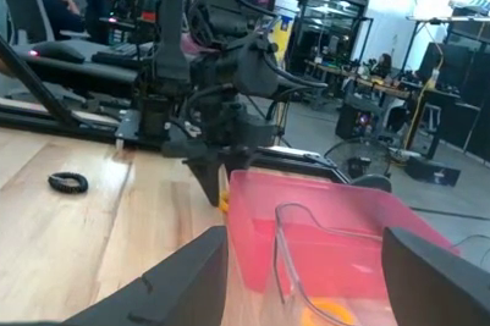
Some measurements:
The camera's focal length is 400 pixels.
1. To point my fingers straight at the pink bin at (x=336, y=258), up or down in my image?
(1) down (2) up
1
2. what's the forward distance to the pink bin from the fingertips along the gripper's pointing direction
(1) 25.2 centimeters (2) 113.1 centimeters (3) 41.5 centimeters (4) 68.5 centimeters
1
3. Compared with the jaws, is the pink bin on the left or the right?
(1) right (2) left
1
